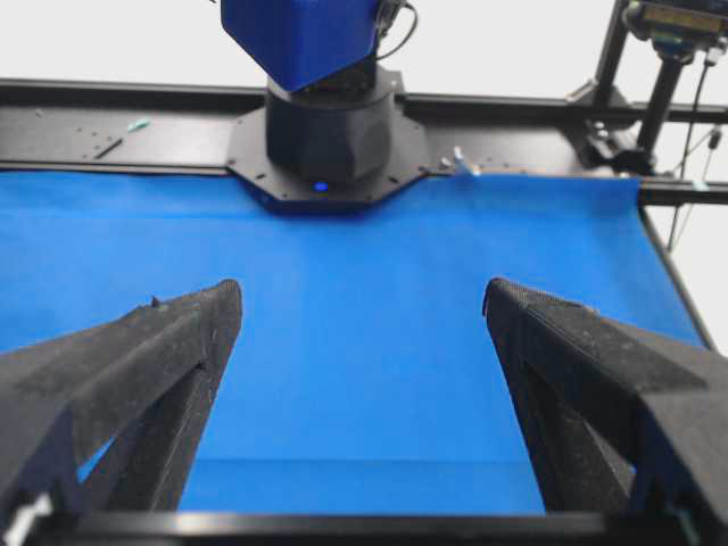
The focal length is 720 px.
i need the depth for the spot at (135, 58)
No need to be exact. 37 in
Estimate the distance that separates the spot at (57, 21) and the spot at (135, 58). No need to be exact. 7 in
Checking: how far is the spot at (686, 100) from my camera right now? No need to be exact. 36 in
Depth of the spot at (100, 250) from the viewer? No need to be exact. 25 in
Looking at this photo, would you say the spot at (659, 206) is nearer to the camera than the spot at (57, 21)? Write 1 for yes and 0 for no. 1
How far back from the lens is the spot at (94, 499)? No need to be exact. 5 in
